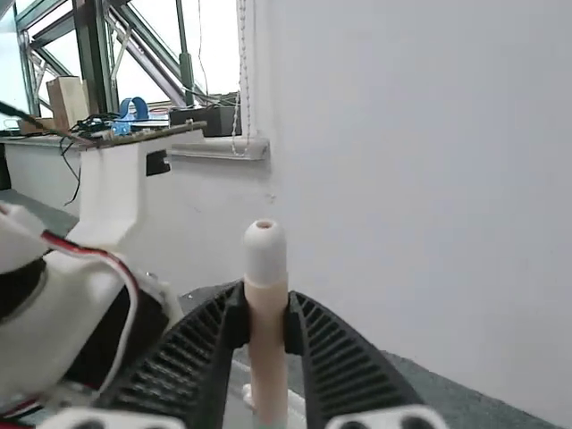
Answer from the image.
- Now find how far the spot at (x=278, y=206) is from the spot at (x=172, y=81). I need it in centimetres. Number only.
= 60.3
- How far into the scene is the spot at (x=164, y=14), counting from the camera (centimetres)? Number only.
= 101.0
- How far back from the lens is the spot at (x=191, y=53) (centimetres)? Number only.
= 90.0
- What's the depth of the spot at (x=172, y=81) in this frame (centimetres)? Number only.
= 104.7
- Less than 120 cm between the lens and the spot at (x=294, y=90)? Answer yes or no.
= Yes
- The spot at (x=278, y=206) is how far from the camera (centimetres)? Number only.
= 63.5
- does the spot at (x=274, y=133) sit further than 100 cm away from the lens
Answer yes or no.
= No
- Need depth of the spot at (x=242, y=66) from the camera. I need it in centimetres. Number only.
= 63.5
